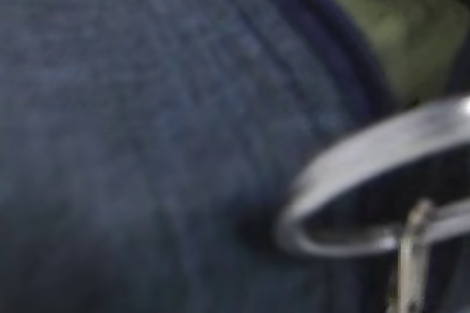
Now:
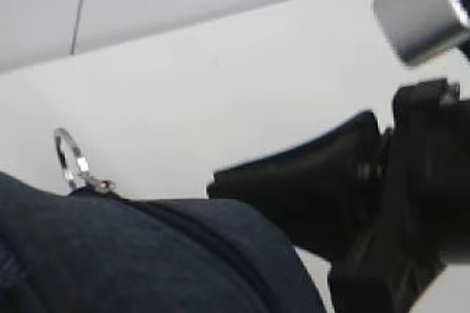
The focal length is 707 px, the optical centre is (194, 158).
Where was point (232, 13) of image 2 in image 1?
out of view
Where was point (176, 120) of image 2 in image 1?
out of view
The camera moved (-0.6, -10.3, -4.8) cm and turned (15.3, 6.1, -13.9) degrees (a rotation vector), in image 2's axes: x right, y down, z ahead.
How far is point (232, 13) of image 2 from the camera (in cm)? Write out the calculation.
Match in image 1: out of view, so can't triangulate
Depth ~ 74.5 cm
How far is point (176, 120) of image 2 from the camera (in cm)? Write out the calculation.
Match in image 1: out of view, so can't triangulate
Depth ~ 56.8 cm
